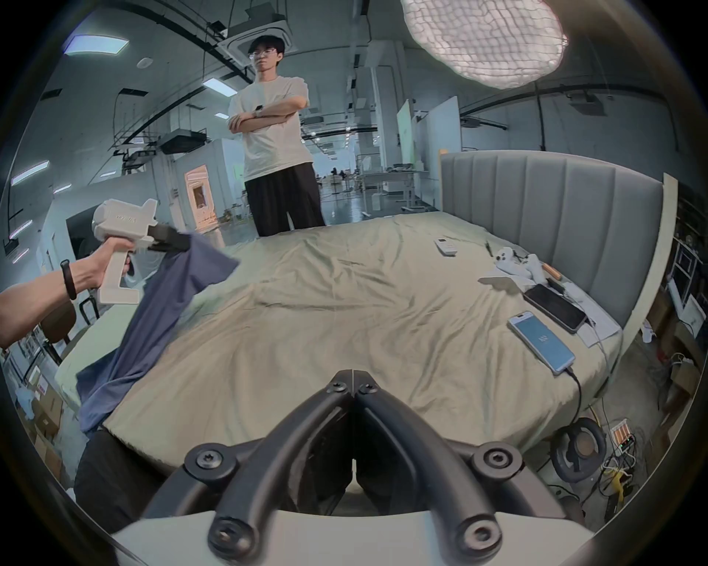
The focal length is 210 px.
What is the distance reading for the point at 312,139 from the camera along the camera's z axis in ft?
19.351

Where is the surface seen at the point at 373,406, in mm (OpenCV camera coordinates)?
(8, 50, 75)

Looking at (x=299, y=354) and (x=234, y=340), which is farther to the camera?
(x=234, y=340)

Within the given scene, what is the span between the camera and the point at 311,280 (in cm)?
57.5

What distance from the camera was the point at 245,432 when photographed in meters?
0.212

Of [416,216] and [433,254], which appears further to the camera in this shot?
[416,216]

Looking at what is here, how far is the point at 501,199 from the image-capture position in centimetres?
62.8

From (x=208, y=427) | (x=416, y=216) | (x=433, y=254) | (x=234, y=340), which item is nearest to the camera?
(x=208, y=427)

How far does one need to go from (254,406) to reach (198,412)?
0.107 m

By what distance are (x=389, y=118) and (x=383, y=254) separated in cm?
601.9

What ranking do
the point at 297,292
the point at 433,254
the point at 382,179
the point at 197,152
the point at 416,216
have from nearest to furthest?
1. the point at 297,292
2. the point at 433,254
3. the point at 416,216
4. the point at 382,179
5. the point at 197,152

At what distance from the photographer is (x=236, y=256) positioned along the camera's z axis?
0.893 m

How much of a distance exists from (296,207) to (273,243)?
23.5cm

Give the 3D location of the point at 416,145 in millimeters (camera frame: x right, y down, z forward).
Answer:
(1208, -2672, 3379)

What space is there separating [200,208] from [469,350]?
8399 mm

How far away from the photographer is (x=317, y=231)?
1.056 m

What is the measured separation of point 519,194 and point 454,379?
671 millimetres

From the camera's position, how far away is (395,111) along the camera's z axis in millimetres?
4508

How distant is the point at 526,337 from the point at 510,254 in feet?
0.981

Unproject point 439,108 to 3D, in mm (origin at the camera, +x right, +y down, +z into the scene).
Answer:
(1284, -2628, 2258)

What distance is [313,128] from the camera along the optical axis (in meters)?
5.818

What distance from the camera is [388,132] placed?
15.672 ft

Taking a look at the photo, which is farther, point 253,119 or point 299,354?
point 253,119
